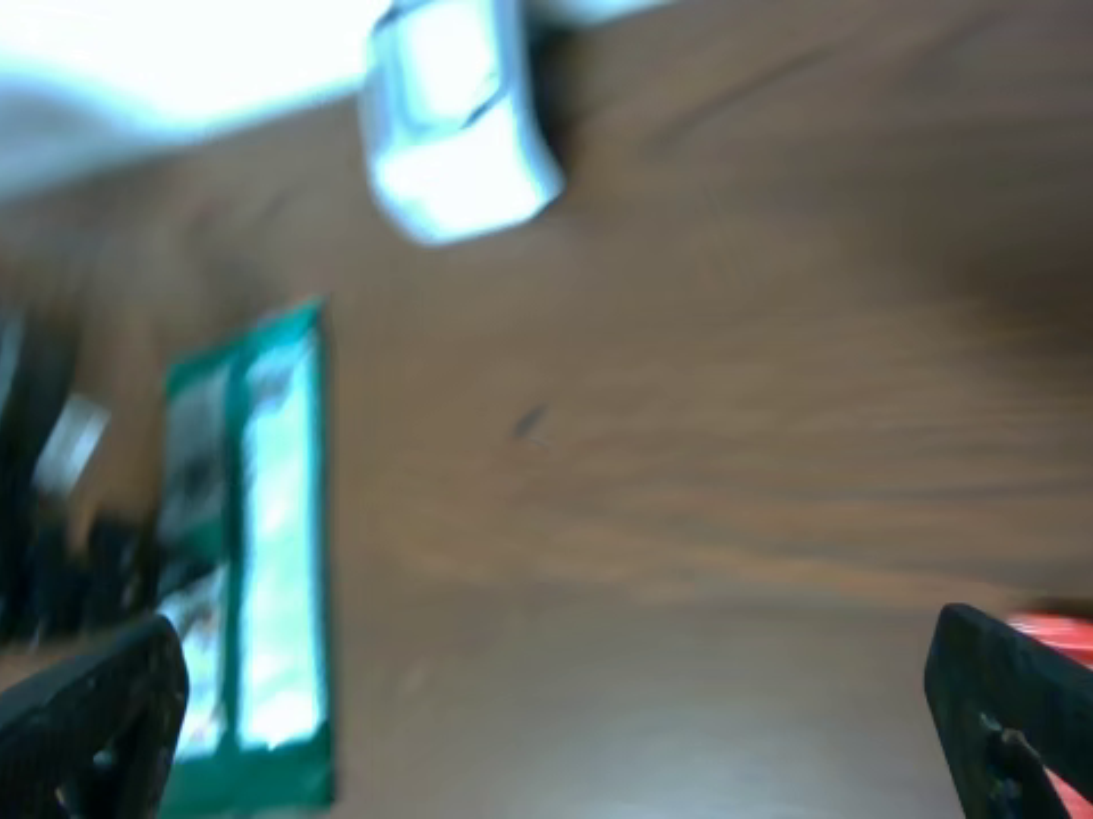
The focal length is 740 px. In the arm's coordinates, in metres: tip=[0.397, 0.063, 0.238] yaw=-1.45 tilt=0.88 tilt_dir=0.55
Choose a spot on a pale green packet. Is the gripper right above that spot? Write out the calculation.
Pale green packet: at (242, 513)
Where the gripper would land: (816, 675)
Offset right in the image ≈ -0.344 m
Offset up in the image ≈ 0.097 m
Image right, in the arm's axes = (cos(yaw), sin(yaw)) = (cos(-1.45), sin(-1.45)) = (0.121, -0.993)
Image up, in the arm's axes = (-sin(yaw), cos(yaw)) = (0.993, 0.121)
Move = offset right × image right + offset up × image up = -0.344 × (0.121, -0.993) + 0.097 × (0.993, 0.121) = (0.055, 0.353) m
Goal = tip + move = (0.397, 0.063) + (0.055, 0.353) = (0.452, 0.416) m
Length of the move = √(0.055² + 0.353²) = 0.357 m
Lined up (within 0.02 m)? 0.357 ≥ 0.02, so no
